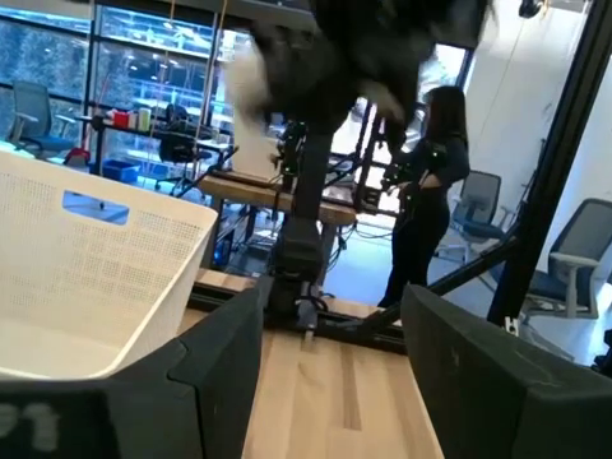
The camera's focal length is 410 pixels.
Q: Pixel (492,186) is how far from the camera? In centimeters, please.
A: 415 cm
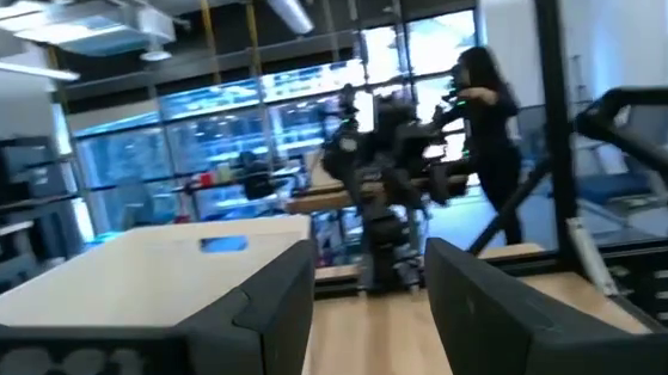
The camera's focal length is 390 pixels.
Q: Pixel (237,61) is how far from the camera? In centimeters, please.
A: 472 cm
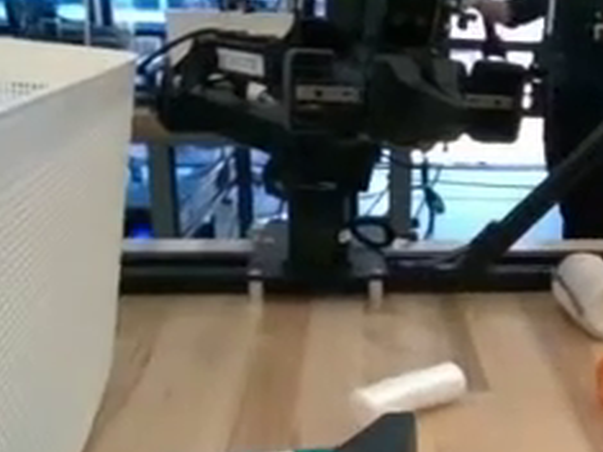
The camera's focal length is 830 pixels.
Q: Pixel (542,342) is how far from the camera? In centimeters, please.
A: 64 cm
